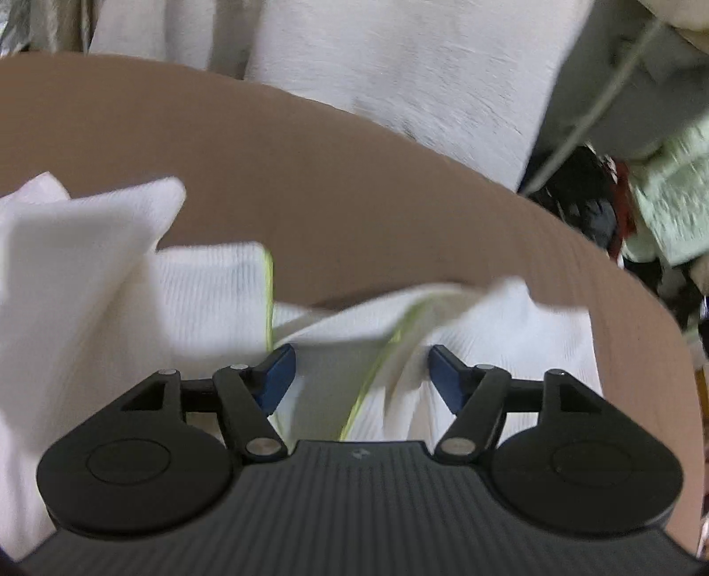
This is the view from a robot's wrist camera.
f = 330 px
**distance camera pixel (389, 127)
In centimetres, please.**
40.7 cm

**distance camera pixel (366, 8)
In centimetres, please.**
28.0 cm

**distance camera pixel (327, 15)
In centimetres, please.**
27.9 cm

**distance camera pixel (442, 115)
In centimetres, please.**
39.1 cm

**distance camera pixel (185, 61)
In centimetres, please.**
35.9 cm

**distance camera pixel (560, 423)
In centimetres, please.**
6.6 cm

